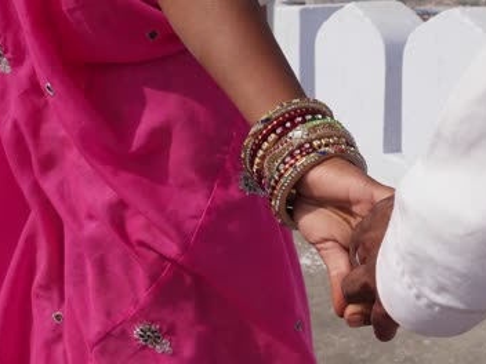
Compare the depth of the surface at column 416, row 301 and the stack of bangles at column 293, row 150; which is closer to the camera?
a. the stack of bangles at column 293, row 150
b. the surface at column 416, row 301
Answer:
b. the surface at column 416, row 301
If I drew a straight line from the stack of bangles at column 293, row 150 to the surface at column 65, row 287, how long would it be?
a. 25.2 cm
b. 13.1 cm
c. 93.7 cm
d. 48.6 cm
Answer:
a. 25.2 cm
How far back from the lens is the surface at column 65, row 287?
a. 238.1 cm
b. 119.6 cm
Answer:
b. 119.6 cm
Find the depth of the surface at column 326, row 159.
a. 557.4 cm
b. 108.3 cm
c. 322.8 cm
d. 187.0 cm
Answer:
b. 108.3 cm
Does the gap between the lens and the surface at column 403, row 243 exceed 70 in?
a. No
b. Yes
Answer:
a. No
